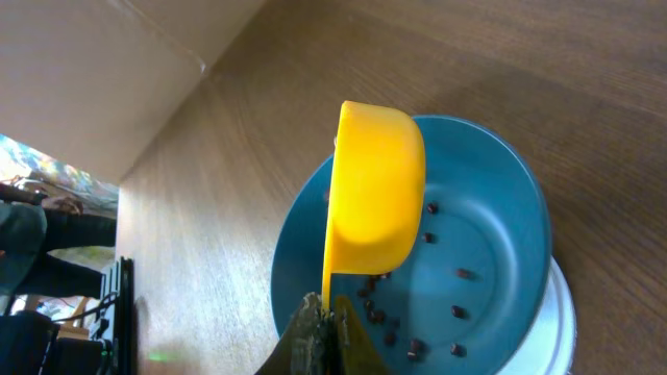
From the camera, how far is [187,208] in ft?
1.914

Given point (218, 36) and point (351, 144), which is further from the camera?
point (218, 36)

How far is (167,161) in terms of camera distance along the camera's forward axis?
2.449 ft

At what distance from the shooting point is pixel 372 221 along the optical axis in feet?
0.332

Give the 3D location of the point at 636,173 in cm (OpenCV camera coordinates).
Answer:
(19.8, -0.9, 21.7)

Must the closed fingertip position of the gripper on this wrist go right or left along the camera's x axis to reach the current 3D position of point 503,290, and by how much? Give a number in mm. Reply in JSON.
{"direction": "right", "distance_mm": 100}

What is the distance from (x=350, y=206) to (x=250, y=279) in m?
0.333

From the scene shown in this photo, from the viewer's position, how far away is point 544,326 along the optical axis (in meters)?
0.178

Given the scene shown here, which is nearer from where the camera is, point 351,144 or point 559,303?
point 351,144

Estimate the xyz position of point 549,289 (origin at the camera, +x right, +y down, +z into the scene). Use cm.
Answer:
(12.1, 5.7, 18.6)

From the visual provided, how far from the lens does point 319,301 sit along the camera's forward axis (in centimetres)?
8.5

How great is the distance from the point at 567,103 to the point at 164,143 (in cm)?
80.7

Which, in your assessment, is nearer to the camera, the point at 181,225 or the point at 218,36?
the point at 181,225

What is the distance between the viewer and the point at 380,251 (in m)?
0.104

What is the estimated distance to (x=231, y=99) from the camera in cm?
67.9

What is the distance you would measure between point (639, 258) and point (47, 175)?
2785 mm

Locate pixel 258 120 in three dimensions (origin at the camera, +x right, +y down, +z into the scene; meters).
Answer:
(-0.119, -0.111, 0.565)

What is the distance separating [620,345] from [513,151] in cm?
13.0

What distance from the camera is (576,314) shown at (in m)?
0.204

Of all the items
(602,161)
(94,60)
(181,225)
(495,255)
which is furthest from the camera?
(94,60)

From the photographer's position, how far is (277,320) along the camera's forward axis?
211 mm

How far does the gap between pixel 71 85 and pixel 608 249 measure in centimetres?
96.9

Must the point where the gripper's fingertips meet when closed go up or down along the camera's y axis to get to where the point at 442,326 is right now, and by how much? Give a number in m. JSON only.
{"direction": "down", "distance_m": 0.052}

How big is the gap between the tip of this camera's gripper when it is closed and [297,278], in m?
0.148

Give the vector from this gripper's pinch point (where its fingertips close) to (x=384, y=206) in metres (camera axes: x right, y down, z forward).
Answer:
(0.016, -0.029, 0.007)

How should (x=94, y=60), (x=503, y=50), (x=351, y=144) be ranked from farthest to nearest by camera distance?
1. (x=94, y=60)
2. (x=503, y=50)
3. (x=351, y=144)

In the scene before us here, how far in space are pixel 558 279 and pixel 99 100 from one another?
940mm
